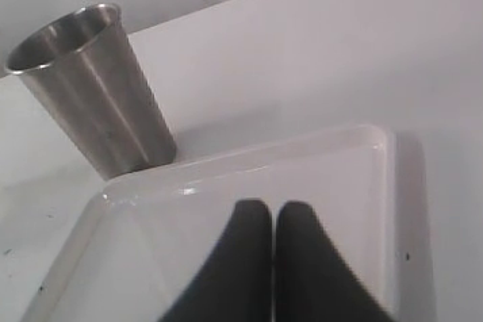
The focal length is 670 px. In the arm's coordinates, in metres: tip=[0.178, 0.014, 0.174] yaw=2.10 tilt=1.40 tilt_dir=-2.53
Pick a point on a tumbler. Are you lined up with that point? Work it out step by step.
Tumbler: at (96, 87)
Where the gripper would land if lowered vertically: below the image
Offset right in the image ≈ -0.164 m
Offset up in the image ≈ 0.312 m
Image right, in the arm's axes = (cos(yaw), sin(yaw)) = (cos(2.10), sin(2.10)) = (-0.505, 0.863)
Image up, in the arm's axes = (-sin(yaw), cos(yaw)) = (-0.863, -0.505)
Move = offset right × image right + offset up × image up = -0.164 × (-0.505, 0.863) + 0.312 × (-0.863, -0.505) = (-0.186, -0.299) m
Target = tip + move = (0.178, 0.014) + (-0.186, -0.299) = (-0.008, -0.285) m
Distance to move = √((-0.186)² + (-0.299)²) = 0.352 m
Lined up (within 0.02 m)? 0.352 ≥ 0.02, so no
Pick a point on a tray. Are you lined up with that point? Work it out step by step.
Tray: at (372, 152)
Where the gripper would land if lowered vertically: below the image
Offset right in the image ≈ -0.001 m
Offset up in the image ≈ 0.256 m
Image right, in the arm's axes = (cos(yaw), sin(yaw)) = (cos(2.10), sin(2.10)) = (-0.505, 0.863)
Image up, in the arm's axes = (-sin(yaw), cos(yaw)) = (-0.863, -0.505)
Move = offset right × image right + offset up × image up = -0.001 × (-0.505, 0.863) + 0.256 × (-0.863, -0.505) = (-0.220, -0.130) m
Target = tip + move = (0.178, 0.014) + (-0.220, -0.130) = (-0.042, -0.116) m
Distance to move = √((-0.220)² + (-0.130)²) = 0.256 m
Lined up (within 0.02 m)? 0.256 ≥ 0.02, so no
